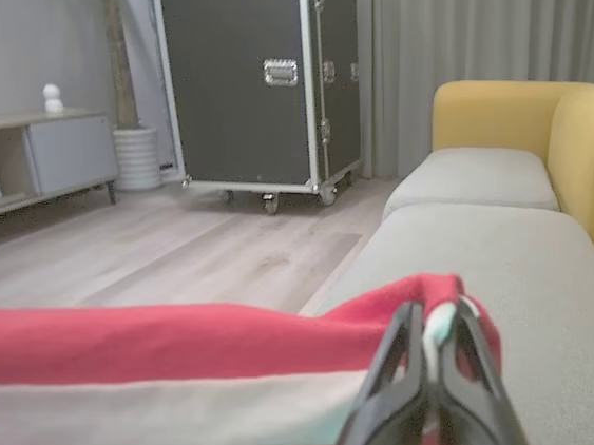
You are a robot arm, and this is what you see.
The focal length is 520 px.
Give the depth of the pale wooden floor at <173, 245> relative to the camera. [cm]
It's 236.4 cm away.
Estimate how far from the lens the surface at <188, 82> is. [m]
2.684 m, roughly.
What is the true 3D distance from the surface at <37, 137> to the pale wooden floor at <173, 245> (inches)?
~31.0 in
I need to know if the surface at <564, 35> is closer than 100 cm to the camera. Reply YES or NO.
NO
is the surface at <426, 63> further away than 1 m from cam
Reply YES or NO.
YES
